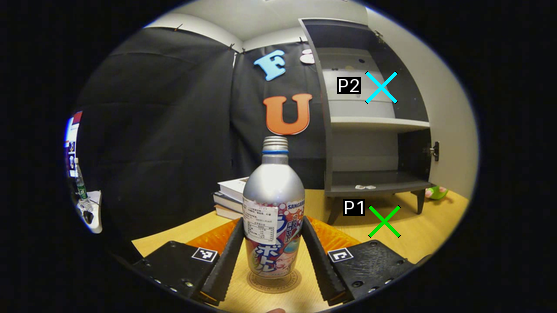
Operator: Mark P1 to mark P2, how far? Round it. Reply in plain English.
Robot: That's roughly 66 cm.
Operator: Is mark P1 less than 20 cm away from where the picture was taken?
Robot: Nope.
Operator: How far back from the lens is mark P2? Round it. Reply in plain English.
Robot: Mark P2 sits about 44 cm away.
